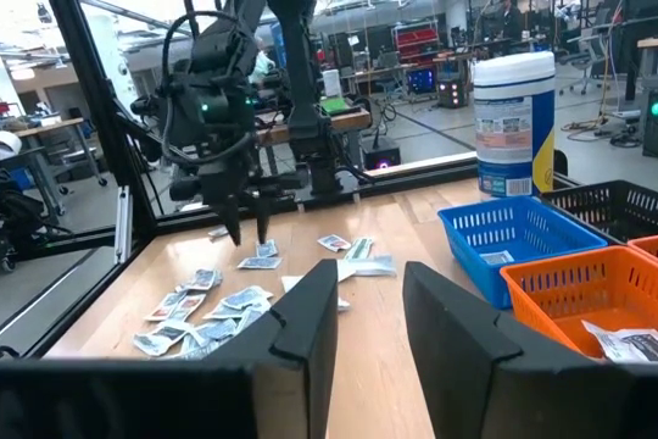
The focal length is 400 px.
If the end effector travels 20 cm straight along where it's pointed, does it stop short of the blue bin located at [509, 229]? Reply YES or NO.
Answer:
YES.
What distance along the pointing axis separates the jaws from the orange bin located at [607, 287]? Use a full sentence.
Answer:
The remaining forward travel before the fingers are even with the orange bin located at [607, 287] is 21.6 cm.
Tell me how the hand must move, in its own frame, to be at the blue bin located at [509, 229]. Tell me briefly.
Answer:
Go 20.8 cm right, 12.9 cm down and 36.6 cm forward.
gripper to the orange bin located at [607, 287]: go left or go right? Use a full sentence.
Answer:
To reach the orange bin located at [607, 287], the hand has to go right.
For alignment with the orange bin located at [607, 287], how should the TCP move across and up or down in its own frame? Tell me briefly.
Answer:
Go 23.5 cm right and 12.5 cm down.
